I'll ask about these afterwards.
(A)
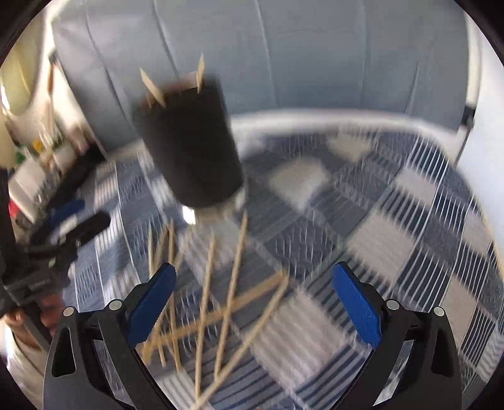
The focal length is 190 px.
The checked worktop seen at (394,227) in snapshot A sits 20 centimetres from the camera.
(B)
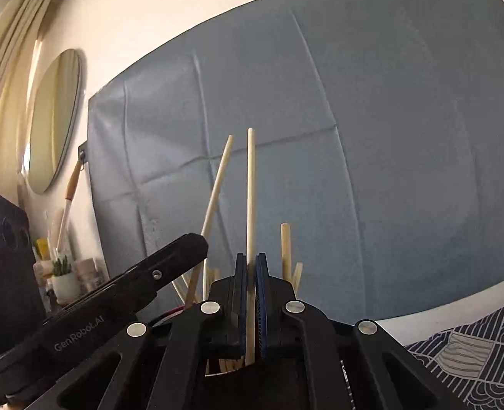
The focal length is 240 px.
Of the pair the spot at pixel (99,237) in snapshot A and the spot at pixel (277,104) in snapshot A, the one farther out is the spot at pixel (277,104) in snapshot A.
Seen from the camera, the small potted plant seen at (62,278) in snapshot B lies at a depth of 43 centimetres.
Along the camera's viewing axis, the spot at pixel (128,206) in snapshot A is 31 centimetres out.
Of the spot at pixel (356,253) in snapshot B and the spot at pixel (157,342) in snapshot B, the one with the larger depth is the spot at pixel (356,253) in snapshot B.
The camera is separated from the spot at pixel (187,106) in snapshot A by 15 centimetres.
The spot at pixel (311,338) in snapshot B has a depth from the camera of 7 centimetres.
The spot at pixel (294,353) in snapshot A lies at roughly 14 centimetres from the camera.
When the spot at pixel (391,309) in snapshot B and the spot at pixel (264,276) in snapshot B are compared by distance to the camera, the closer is the spot at pixel (264,276) in snapshot B.
